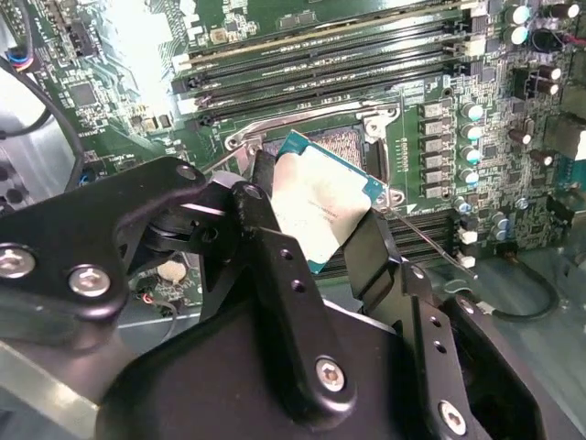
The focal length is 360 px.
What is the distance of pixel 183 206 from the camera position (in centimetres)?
10.0

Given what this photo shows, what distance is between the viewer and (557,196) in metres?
0.235

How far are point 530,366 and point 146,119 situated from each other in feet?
0.835

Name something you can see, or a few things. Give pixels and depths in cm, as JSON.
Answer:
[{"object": "cpu", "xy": [322, 201], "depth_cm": 14.7}]

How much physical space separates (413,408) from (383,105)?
0.175 metres

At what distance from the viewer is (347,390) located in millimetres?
61

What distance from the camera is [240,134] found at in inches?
8.49

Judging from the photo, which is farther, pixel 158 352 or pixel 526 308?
pixel 526 308

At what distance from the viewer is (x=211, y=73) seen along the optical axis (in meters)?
0.195

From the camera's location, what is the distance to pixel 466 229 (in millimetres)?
229

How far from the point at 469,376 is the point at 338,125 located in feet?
0.500

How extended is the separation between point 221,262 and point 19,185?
216mm

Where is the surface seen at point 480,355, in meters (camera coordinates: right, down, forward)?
(0.052, 0.038, 0.100)

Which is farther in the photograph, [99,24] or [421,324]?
[99,24]

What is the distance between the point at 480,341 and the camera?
0.331ft

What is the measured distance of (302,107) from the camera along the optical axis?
0.209 metres

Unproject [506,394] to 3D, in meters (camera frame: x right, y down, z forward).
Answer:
(0.054, 0.044, 0.089)

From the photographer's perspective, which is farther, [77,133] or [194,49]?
[77,133]
